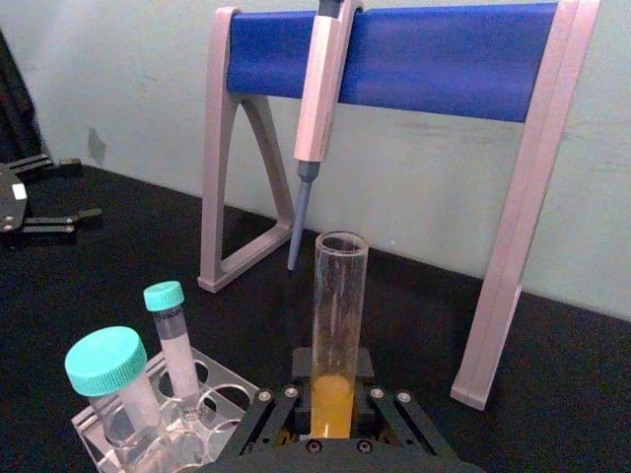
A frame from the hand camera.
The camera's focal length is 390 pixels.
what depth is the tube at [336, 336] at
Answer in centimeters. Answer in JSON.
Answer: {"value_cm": 12.6}
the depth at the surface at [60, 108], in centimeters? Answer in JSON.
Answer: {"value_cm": 78.3}
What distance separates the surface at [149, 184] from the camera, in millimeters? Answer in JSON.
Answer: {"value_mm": 706}
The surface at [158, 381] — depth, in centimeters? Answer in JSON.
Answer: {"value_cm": 23.4}
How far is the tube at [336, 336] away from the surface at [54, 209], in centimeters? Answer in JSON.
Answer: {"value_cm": 66.4}
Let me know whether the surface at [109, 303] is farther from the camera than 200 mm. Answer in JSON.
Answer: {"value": true}
